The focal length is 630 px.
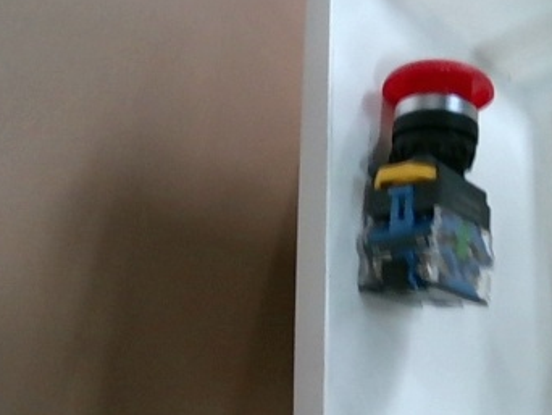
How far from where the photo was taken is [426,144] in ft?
0.59

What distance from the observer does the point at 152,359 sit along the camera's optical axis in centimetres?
31.0

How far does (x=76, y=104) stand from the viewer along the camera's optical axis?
1.005ft

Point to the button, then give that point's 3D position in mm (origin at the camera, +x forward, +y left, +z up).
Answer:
(428,202), at (168, -42, 1)

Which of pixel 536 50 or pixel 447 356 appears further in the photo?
pixel 536 50

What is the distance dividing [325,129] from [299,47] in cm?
28.2

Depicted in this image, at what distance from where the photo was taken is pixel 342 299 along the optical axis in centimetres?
17.5

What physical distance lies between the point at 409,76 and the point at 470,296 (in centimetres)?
6.8

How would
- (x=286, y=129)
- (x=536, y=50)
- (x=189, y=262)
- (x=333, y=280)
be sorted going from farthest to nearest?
(x=286, y=129) → (x=189, y=262) → (x=536, y=50) → (x=333, y=280)

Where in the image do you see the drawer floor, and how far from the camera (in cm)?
(402, 388), 18.4 cm

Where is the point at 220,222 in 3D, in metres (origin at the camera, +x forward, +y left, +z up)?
(0.357, 0.031, -0.009)

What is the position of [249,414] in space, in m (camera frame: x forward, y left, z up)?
(0.347, 0.015, -0.115)

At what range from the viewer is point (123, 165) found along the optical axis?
12.56 inches

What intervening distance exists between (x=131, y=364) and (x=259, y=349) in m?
0.08

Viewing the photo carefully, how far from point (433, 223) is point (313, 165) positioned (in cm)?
3.5

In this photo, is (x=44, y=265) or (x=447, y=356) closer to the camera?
(x=447, y=356)

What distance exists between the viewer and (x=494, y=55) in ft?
0.80

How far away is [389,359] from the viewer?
0.598 ft

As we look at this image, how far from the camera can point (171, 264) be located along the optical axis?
1.079ft
